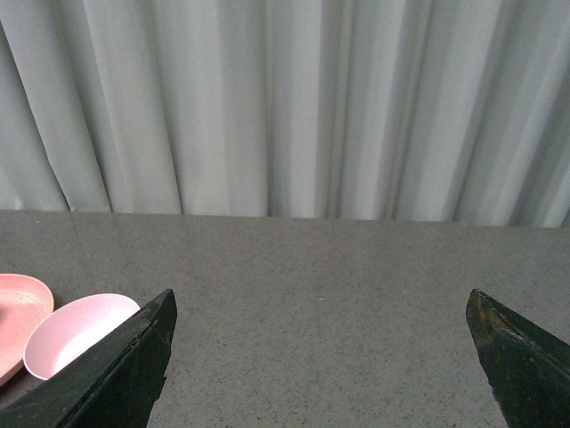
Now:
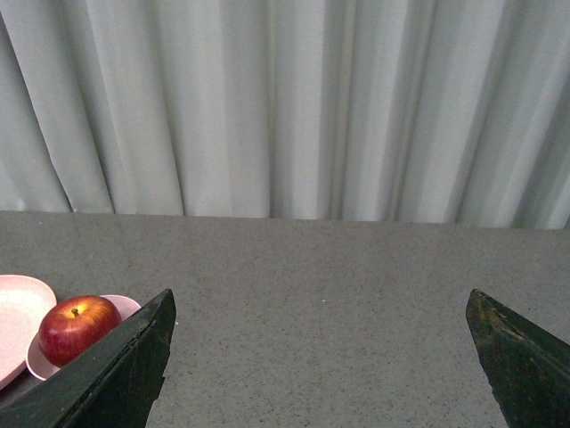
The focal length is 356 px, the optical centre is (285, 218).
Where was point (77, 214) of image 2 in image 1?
[75, 213]
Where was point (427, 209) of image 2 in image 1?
[425, 207]
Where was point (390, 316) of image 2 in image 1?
[387, 314]
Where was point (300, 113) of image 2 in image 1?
[298, 112]
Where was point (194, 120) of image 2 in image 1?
[192, 119]
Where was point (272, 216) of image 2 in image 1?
[269, 214]
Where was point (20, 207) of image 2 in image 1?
[18, 206]
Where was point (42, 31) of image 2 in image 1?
[38, 30]
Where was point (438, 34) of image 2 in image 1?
[435, 33]
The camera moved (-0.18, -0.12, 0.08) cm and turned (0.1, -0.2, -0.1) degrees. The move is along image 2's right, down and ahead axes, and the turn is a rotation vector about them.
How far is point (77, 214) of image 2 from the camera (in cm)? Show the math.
Match in image 1: (75, 213)
Lens distortion: small
Without the rotation = (75, 213) rotated by (-0.1, 0.2, 0.1) degrees = (77, 213)
Disparity in y = 213 - 214 = -1 px, too small to triangulate
Depth ≈ 72.6 cm
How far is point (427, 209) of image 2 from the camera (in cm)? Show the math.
Match in image 1: (425, 207)
Lens distortion: small
Without the rotation = (425, 207) rotated by (-0.1, 0.2, 0.1) degrees = (426, 208)
Disparity in x = 426 - 427 = -1 px, too small to triangulate
Depth ≈ 72.7 cm
